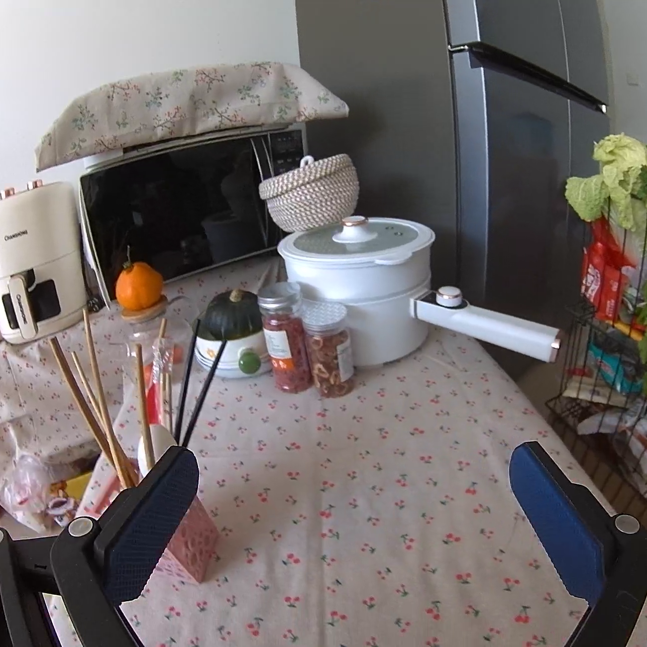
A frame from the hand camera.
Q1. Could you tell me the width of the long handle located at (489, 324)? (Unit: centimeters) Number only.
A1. 4.2

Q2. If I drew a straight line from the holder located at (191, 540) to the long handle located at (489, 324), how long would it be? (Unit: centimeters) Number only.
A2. 42.0

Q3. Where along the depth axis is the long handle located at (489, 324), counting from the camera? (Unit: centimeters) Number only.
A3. 45.1

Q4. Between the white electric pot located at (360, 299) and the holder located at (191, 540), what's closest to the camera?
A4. holder

